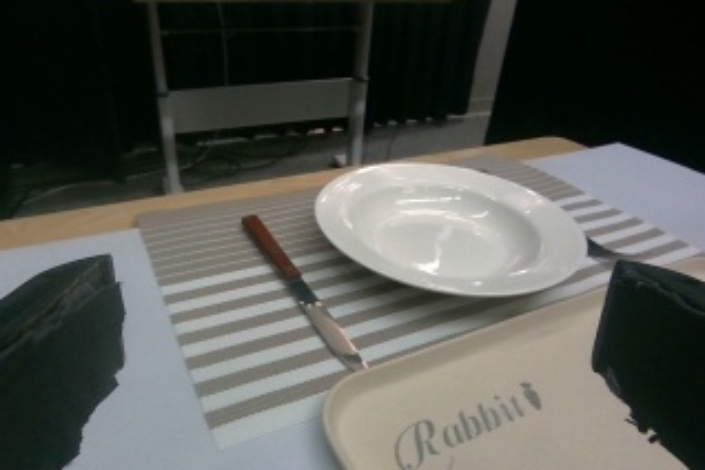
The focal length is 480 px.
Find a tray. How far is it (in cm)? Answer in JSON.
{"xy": [479, 433], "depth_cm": 25.6}
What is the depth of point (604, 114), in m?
1.20
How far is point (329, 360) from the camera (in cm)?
30.0
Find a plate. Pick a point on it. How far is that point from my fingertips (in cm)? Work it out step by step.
Where the fingertips would meet: pixel (353, 289), depth ≈ 11.4 cm
Plate: pixel (437, 225), depth ≈ 43.5 cm
Forward = object depth - fingertip depth = 43.5 - 11.4 = 32.1 cm
Right of the fingertips ≈ 10.3 cm
Down from the fingertips ≈ -3.7 cm
Straight-line distance = √(forward² + right² + down²) = √(32.1² + 10.3² + (-3.7)²) = 33.9 cm
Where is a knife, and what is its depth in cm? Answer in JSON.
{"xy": [340, 344], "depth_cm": 30.9}
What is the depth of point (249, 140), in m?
2.32
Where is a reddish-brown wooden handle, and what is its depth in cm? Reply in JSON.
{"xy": [251, 222], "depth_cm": 41.9}
